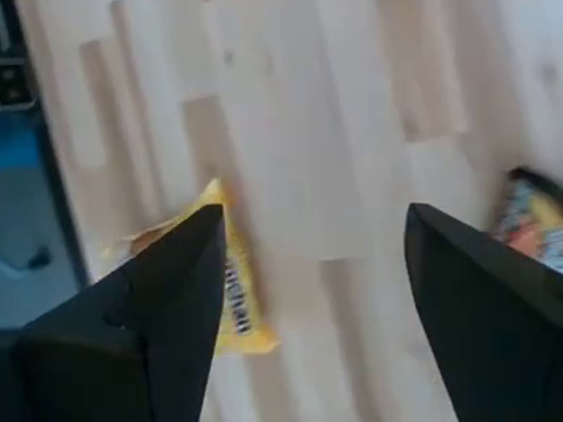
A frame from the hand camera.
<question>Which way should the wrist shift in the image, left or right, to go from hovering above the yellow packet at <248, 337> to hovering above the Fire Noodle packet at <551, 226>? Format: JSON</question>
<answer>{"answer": "right"}</answer>
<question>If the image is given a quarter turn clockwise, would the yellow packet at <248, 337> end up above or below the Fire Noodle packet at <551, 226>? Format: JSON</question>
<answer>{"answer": "above"}</answer>
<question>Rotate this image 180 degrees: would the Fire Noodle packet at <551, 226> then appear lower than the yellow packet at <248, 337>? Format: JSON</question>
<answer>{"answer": "yes"}</answer>
